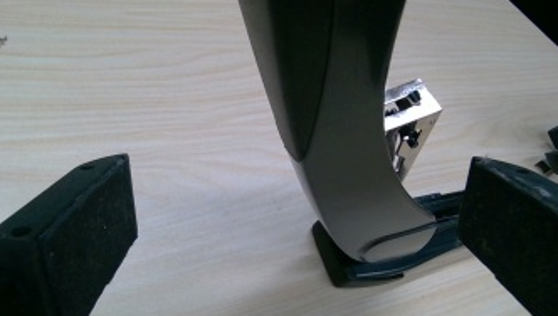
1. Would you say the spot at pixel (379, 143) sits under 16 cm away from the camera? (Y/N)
Y.
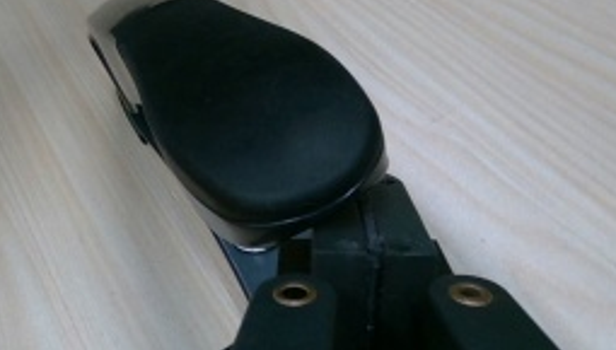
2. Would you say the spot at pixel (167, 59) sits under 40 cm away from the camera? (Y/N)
Y.
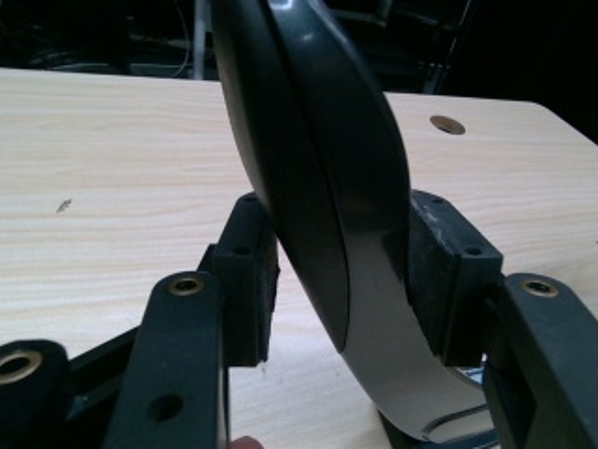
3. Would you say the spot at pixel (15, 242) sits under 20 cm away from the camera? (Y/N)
N.
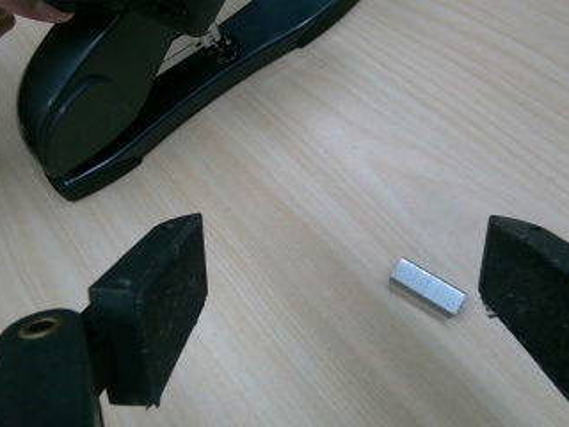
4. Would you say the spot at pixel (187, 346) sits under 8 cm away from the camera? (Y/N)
N.
